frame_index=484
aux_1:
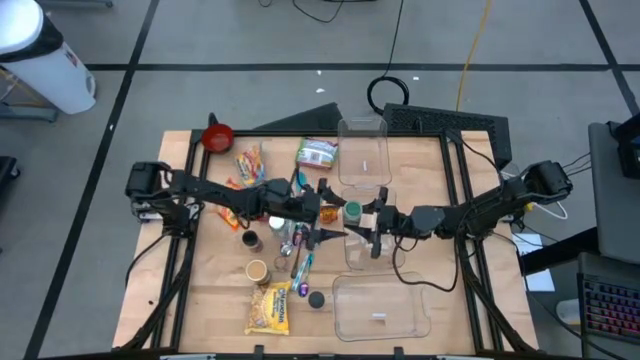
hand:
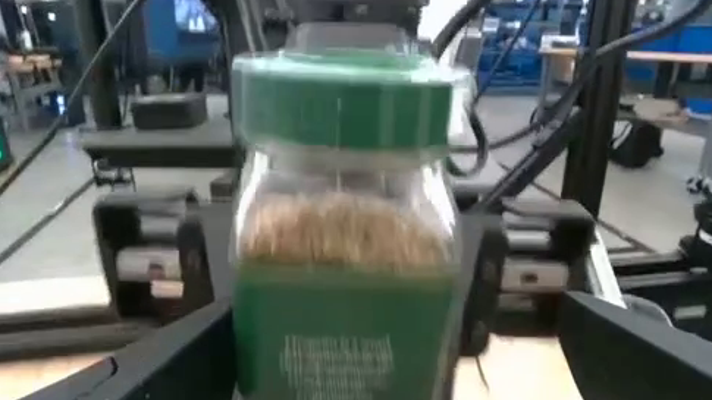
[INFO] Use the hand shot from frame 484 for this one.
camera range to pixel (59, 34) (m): 4.79
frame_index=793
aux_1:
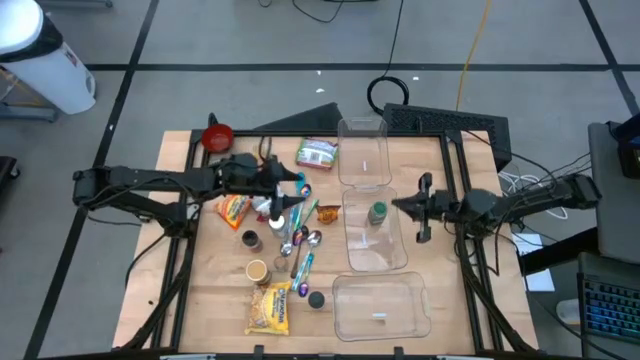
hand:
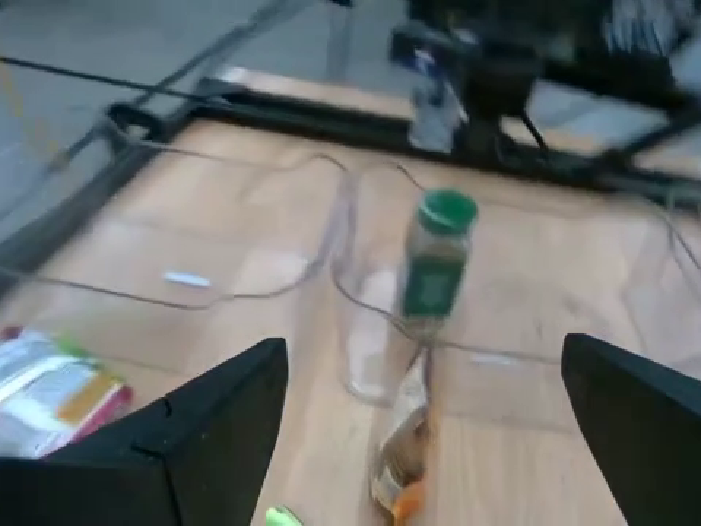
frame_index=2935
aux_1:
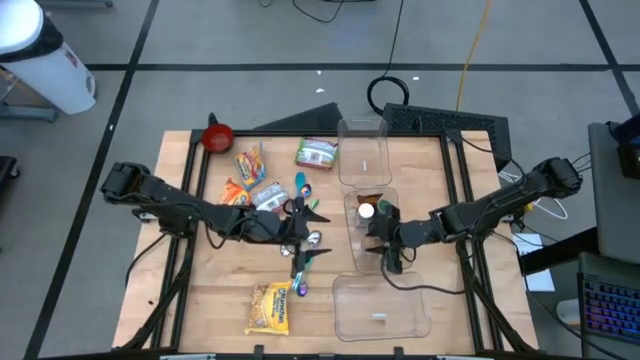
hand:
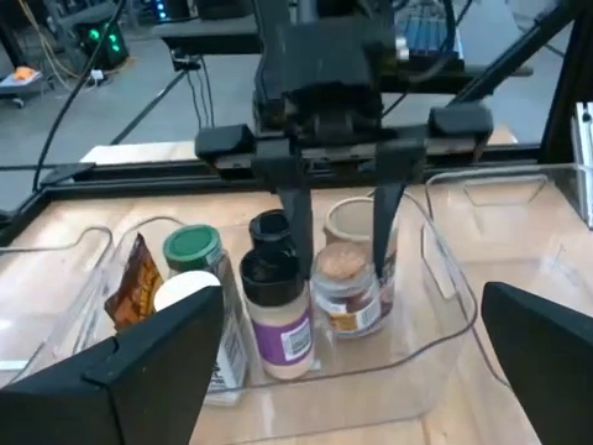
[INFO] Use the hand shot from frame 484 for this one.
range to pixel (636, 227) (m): 2.95
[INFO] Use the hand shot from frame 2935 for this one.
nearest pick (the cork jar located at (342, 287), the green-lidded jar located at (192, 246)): cork jar
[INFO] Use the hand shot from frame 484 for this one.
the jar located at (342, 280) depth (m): 0.08
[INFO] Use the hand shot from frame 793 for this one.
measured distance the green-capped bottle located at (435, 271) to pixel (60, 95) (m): 2.64
